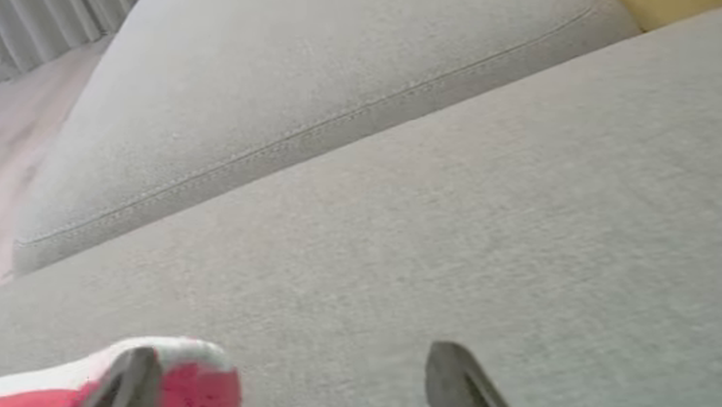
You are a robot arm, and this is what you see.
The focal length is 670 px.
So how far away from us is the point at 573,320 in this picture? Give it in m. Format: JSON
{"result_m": 0.191}

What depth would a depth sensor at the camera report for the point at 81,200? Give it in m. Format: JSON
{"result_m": 0.535}

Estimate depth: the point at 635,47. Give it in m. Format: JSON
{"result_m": 0.367}

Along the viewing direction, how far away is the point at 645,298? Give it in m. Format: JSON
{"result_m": 0.191}

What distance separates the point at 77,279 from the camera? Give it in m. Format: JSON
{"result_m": 0.324}

